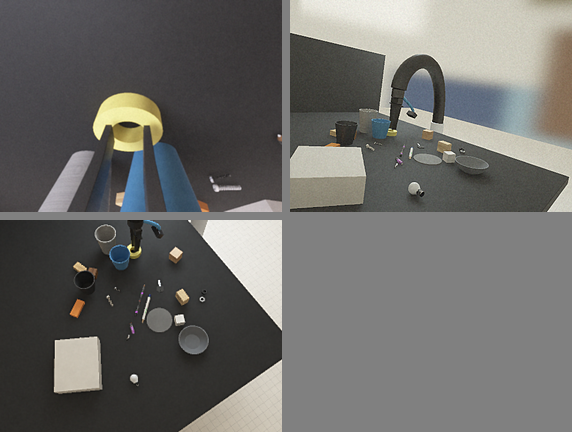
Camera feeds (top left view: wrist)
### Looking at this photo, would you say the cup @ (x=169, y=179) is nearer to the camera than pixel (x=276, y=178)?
yes

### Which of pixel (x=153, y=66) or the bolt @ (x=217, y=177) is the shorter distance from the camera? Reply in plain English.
Pixel (x=153, y=66), it seems.

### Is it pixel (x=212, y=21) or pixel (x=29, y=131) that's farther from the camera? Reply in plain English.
I think pixel (x=29, y=131).

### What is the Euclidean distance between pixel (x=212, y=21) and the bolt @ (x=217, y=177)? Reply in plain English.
Roughly 23.3 cm.

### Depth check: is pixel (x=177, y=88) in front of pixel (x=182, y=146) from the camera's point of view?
yes

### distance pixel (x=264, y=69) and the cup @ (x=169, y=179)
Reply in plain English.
The distance is about 12.1 cm.

